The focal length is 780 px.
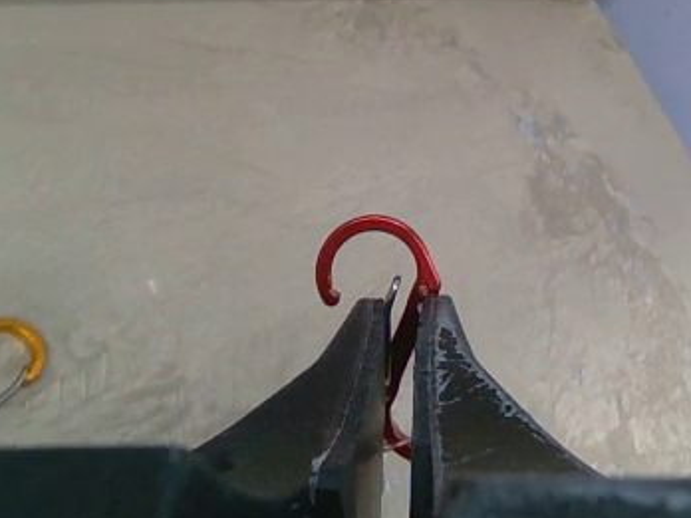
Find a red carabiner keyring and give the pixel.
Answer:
(370,235)

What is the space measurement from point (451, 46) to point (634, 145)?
14.4 cm

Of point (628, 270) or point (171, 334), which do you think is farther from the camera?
point (628, 270)

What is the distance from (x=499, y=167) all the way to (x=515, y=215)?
0.028 metres

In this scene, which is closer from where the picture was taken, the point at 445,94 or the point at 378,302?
the point at 378,302

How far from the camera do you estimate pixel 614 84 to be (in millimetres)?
493

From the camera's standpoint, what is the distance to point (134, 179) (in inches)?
11.33

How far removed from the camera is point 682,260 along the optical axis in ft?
1.457

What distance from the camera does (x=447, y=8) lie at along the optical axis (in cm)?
43.1

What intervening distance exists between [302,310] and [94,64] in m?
0.122

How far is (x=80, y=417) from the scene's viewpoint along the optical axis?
0.809ft

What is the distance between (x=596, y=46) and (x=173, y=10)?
30.1 cm

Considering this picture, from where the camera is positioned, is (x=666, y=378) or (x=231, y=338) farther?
(x=666, y=378)

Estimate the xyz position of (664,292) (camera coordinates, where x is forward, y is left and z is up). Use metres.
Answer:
(0.421, -0.180, -0.020)

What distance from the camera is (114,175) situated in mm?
285

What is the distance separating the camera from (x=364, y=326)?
0.124 meters

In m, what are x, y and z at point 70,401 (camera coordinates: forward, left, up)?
(0.247, 0.081, -0.042)

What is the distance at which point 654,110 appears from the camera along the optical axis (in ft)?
1.662
